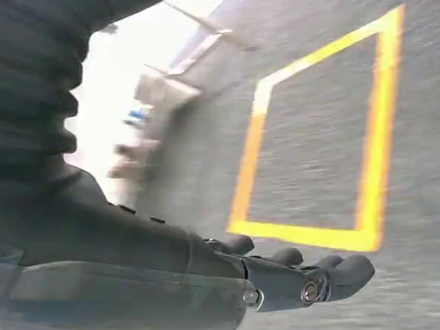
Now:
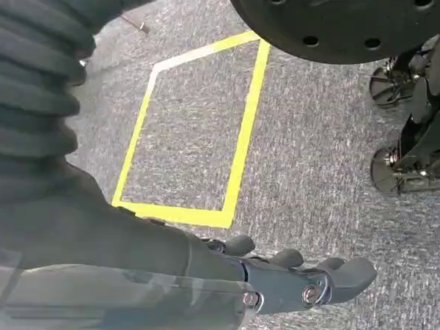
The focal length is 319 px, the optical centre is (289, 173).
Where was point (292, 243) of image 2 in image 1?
out of view
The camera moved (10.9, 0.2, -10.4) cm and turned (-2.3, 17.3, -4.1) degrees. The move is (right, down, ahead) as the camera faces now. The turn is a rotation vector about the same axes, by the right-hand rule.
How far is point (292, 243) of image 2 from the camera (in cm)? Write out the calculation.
In image 1: out of view, so can't triangulate
Depth ~ 84.6 cm
